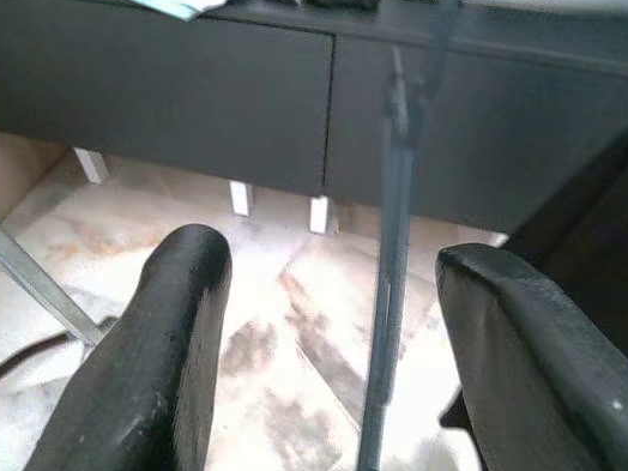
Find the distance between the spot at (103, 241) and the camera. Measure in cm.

roughly 108.6 cm

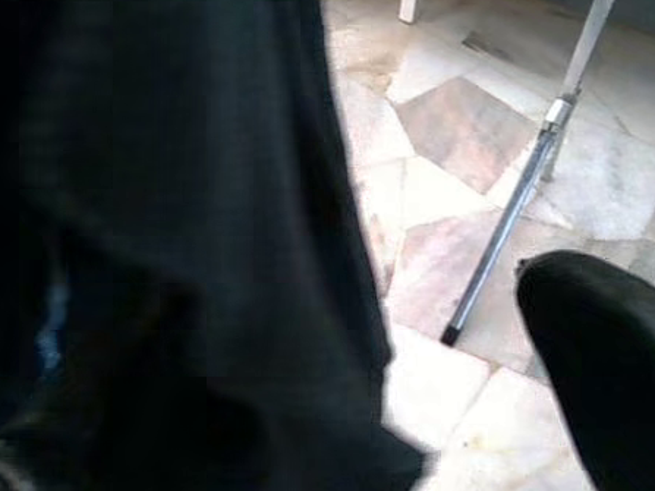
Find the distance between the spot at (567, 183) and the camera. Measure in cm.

roughly 112.1 cm

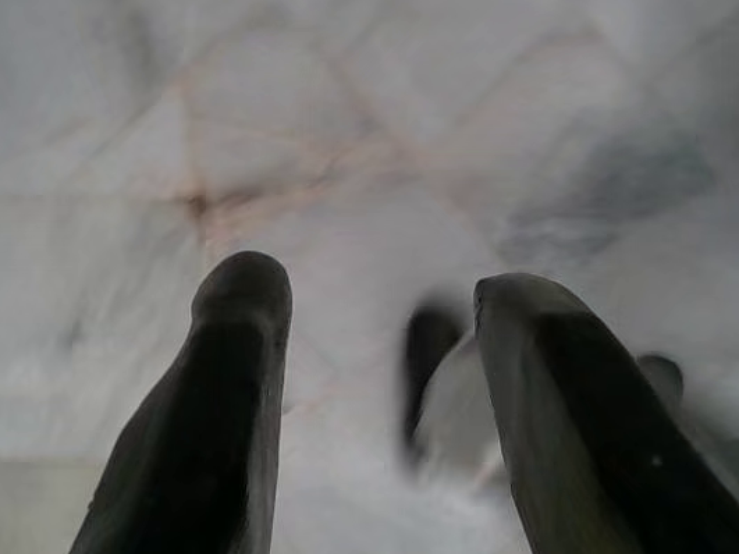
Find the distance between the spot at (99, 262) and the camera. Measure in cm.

roughly 63.8 cm

